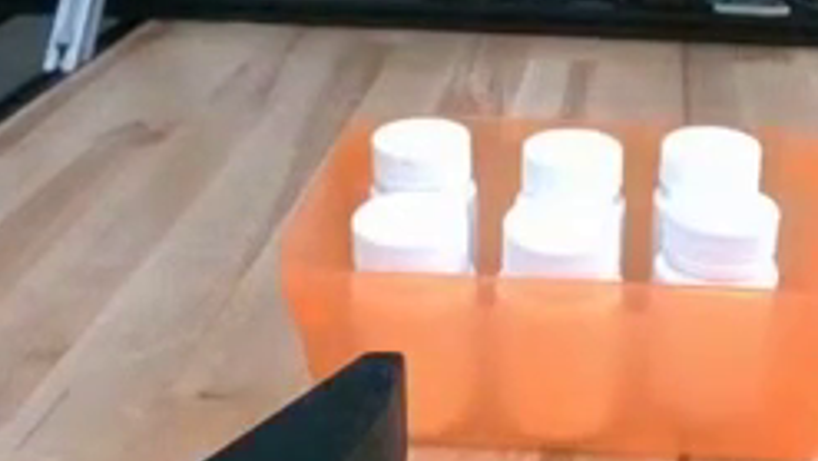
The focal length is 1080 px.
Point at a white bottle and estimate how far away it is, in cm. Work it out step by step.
Pixel: (418, 147)
Endpoints: (372, 192), (475, 192)
Span in pixels = 475 − 372 = 103 px
Physical span ≈ 3.3 cm
Distance from the camera = focal length × physical span / span in pixels = 1080 × 3.3 / 103 = 34.6 cm
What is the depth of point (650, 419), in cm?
33.1
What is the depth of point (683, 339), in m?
0.312
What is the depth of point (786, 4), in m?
0.737
